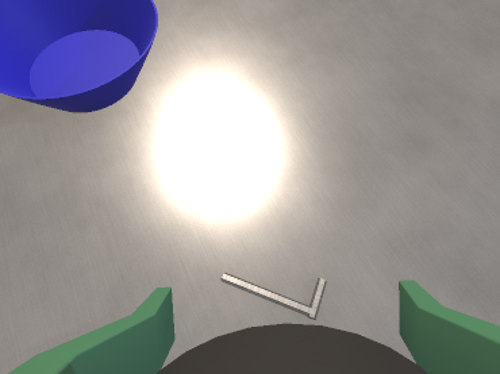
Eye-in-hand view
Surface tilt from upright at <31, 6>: 28 degrees
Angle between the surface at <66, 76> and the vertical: 90 degrees
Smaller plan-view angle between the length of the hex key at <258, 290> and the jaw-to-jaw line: 22 degrees
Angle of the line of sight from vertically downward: 27 degrees
